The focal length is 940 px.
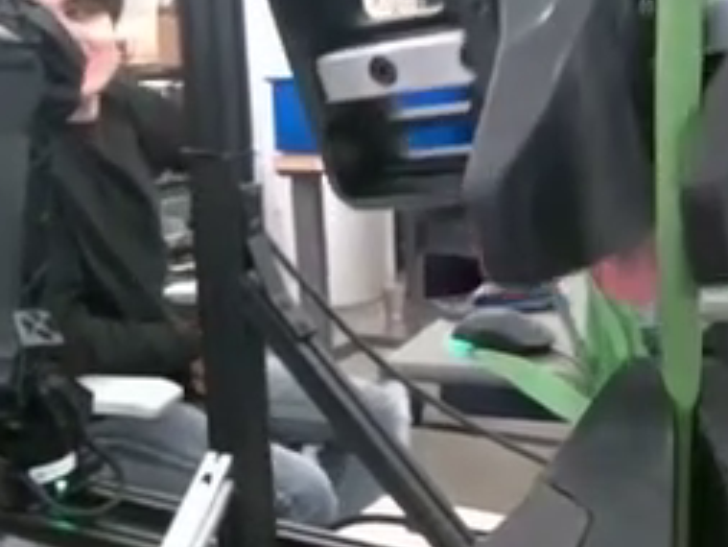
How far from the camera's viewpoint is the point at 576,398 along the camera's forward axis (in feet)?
1.305

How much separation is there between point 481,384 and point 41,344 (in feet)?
1.337

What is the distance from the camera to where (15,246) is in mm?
797

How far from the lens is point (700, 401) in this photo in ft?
0.285

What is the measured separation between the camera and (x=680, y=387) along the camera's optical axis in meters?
0.090

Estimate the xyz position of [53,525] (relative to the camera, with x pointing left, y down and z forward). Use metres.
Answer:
(0.237, 0.199, 0.819)

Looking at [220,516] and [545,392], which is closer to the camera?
[545,392]

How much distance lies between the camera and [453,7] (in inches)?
6.80

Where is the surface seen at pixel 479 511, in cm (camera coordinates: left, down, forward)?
(-10.2, 20.6, 81.3)

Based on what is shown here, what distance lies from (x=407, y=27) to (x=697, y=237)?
0.331 ft

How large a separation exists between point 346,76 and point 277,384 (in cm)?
51.4

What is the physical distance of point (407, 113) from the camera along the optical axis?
185mm

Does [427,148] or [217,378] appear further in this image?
[217,378]

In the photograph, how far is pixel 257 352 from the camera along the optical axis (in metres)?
0.656

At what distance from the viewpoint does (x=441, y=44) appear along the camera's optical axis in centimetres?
17.6

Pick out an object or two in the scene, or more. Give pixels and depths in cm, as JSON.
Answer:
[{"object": "stem", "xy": [669, 364], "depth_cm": 9.2}]

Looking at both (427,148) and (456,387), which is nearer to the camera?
(427,148)
